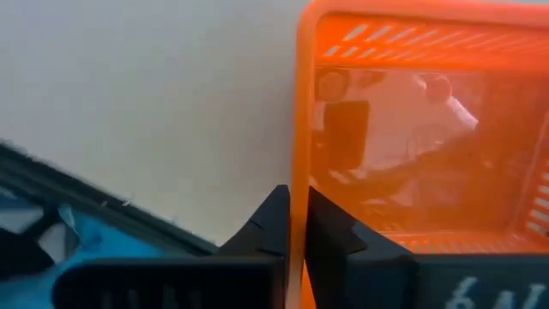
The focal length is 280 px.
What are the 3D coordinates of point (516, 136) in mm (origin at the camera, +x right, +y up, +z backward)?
(136, 10, -155)

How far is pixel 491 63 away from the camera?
138 mm

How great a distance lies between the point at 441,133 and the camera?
0.149 meters

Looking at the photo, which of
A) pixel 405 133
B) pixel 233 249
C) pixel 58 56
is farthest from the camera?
pixel 405 133

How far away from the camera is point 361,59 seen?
131 millimetres

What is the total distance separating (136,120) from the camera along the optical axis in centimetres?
13.4

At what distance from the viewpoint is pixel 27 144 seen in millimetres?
134

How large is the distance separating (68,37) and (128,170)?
2.56 inches

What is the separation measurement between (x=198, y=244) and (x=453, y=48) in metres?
0.161

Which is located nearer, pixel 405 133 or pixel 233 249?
pixel 233 249

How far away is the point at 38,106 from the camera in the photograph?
0.425 feet

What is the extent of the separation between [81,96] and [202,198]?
75mm

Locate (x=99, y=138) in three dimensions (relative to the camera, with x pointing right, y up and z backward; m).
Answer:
(-0.086, 0.008, -0.137)

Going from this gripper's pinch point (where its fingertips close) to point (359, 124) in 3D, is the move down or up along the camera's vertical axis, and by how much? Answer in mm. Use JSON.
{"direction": "up", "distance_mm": 34}

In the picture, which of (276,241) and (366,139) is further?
(366,139)

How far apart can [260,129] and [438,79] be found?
9.3cm

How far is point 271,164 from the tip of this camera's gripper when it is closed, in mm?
41

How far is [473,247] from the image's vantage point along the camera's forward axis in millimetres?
161

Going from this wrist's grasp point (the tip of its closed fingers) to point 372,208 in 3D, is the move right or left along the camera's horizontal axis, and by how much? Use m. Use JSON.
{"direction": "right", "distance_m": 0.046}

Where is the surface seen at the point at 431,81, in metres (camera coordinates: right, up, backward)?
(0.079, 0.037, -0.139)

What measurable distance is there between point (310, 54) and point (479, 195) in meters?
0.153

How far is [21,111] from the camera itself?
0.427 feet

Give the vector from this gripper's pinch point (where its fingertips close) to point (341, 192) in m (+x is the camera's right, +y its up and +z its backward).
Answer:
(0.027, -0.002, -0.044)

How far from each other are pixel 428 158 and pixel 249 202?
102mm

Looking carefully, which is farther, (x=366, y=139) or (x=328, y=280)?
(x=366, y=139)

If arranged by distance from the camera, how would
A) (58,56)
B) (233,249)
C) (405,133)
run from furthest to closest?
1. (405,133)
2. (58,56)
3. (233,249)

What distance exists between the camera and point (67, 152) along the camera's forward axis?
0.453ft
